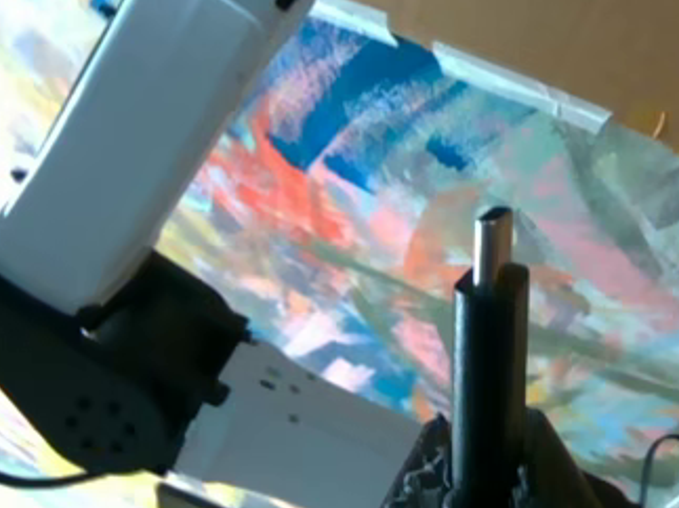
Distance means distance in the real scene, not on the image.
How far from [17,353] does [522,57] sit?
64.0 cm

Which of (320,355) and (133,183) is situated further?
(320,355)

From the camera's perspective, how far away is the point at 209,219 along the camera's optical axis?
1.177 m

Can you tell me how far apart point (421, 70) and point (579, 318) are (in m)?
0.495

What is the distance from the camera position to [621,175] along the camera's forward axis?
869 millimetres

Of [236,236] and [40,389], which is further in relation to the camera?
[236,236]

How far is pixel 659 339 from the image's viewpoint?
104.4 cm

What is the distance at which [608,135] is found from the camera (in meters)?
0.837

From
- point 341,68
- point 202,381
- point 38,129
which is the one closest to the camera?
point 202,381

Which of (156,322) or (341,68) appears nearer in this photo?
(156,322)

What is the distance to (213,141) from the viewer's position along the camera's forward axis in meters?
0.289

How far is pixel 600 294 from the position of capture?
1.023 metres

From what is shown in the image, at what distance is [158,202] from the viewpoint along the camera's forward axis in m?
0.299

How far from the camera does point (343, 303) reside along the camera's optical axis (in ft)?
4.029

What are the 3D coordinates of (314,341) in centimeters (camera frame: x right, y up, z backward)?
(-4.1, -16.4, -132.9)

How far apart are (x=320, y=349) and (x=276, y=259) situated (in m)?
0.239

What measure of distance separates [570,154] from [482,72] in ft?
0.554

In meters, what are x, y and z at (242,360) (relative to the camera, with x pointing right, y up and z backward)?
(-0.048, -0.054, -0.371)

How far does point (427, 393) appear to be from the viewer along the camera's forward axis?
1.347 metres

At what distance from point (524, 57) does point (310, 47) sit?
0.917 ft

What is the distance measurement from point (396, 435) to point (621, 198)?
654 mm

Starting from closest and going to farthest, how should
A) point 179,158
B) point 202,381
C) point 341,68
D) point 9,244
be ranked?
1. point 179,158
2. point 9,244
3. point 202,381
4. point 341,68

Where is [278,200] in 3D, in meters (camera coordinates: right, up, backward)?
(-0.090, 0.085, -1.098)
